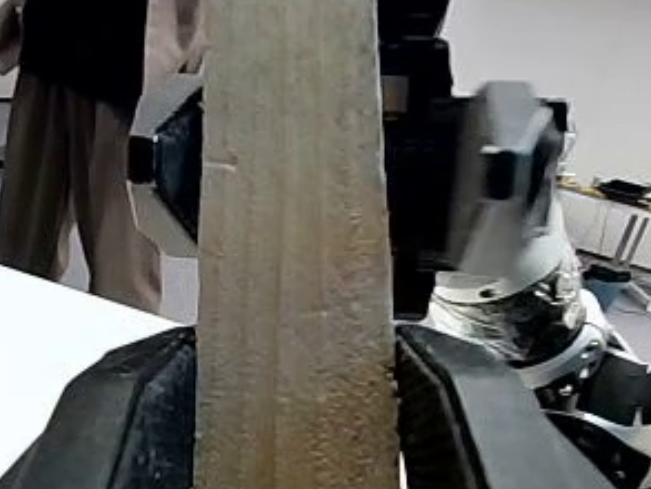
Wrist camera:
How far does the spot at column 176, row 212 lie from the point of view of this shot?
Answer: approximately 13.7 cm
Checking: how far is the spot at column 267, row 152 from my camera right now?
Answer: approximately 10.6 cm
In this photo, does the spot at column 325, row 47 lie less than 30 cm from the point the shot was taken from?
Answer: yep
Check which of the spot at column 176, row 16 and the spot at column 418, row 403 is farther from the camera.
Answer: the spot at column 176, row 16
